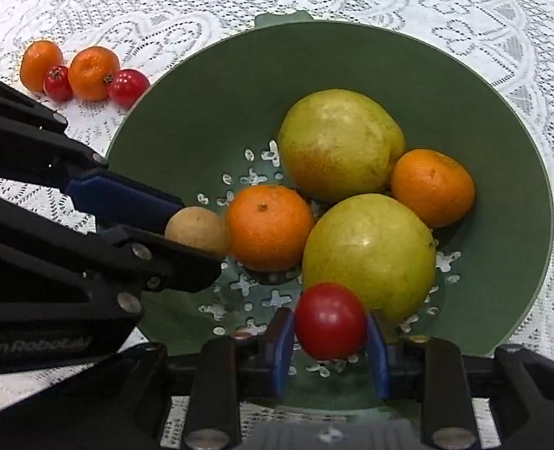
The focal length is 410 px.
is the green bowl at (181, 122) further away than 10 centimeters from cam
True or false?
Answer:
true
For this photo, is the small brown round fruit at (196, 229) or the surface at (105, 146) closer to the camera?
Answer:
the small brown round fruit at (196, 229)
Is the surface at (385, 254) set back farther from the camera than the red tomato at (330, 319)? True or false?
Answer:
true
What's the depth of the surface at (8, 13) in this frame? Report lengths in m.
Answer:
about 0.427 meters
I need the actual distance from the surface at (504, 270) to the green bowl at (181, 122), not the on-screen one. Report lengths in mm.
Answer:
about 175 millimeters
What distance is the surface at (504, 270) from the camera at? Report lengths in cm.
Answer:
about 16.5 centimeters
